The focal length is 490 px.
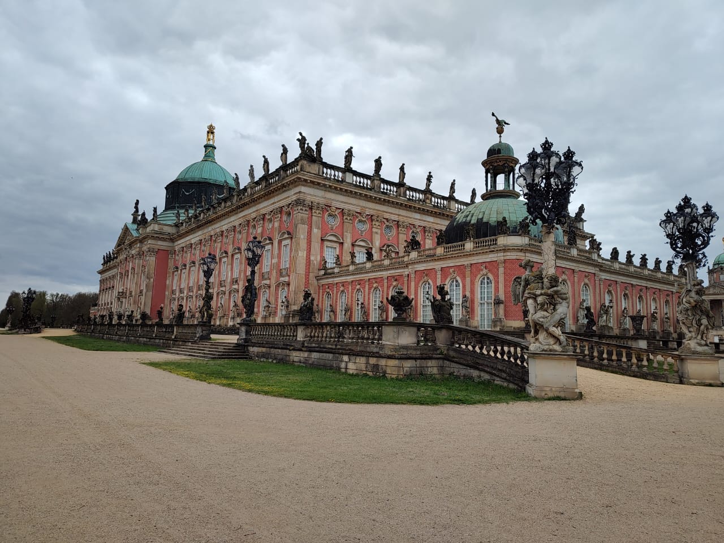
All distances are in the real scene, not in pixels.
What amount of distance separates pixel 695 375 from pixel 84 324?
64.0 metres

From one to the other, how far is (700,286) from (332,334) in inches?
461

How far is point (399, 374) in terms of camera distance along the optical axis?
13.4 metres

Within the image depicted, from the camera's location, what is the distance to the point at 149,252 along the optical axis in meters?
61.2

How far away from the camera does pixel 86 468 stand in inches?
195

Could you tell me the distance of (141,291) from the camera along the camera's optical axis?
203 feet

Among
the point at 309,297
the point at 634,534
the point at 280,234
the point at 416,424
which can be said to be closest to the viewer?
the point at 634,534

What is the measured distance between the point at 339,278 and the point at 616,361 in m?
24.1

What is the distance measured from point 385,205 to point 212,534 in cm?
3995

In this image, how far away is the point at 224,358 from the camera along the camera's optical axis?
813 inches

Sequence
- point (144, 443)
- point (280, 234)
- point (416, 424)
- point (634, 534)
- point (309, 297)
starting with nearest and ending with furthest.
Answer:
point (634, 534), point (144, 443), point (416, 424), point (309, 297), point (280, 234)

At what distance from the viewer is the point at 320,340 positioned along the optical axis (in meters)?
17.5

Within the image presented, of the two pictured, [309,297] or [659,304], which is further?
[659,304]

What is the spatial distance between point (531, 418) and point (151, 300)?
5948 centimetres

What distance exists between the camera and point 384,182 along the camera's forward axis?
4278 centimetres

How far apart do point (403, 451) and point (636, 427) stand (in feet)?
13.3

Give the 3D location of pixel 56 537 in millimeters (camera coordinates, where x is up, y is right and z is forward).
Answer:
(-1840, -2118, 3387)

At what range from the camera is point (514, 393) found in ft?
36.2

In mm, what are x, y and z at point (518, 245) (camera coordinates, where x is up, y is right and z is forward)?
(1425, 8694, 27078)

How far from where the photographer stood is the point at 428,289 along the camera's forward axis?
31516 millimetres

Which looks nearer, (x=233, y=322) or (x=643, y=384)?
(x=643, y=384)

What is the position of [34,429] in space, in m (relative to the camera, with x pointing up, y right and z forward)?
(-2.14, -4.45, 6.64)

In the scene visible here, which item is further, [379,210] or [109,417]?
[379,210]
